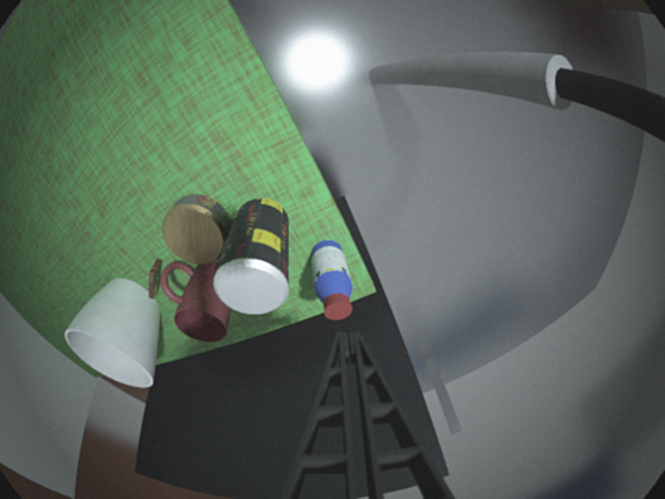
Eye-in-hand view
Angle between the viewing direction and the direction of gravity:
37 degrees
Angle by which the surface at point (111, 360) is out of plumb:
8 degrees
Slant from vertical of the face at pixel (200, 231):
90 degrees
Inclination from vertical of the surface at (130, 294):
14 degrees
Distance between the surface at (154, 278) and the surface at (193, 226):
121 mm
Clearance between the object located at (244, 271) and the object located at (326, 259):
44 mm
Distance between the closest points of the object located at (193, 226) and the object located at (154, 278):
56 mm
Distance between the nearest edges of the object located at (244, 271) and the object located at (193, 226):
7 mm
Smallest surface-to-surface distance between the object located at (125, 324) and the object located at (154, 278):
23 mm
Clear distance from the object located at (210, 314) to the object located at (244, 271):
58 mm
